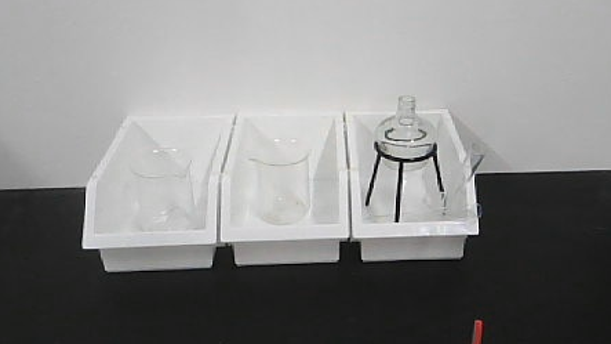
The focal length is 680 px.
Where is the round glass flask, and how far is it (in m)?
(406, 142), 0.893 m
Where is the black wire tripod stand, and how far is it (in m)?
(402, 159), 0.865 m
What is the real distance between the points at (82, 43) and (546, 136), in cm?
68.8
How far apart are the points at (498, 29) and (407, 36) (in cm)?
12.9
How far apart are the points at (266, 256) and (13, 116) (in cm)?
44.5
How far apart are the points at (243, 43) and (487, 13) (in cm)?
34.5
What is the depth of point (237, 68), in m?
0.97
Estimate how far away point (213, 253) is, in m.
0.83
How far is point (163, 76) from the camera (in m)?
0.96
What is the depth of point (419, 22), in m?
0.95
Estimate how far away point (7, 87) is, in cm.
95.8
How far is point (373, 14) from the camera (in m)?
0.94
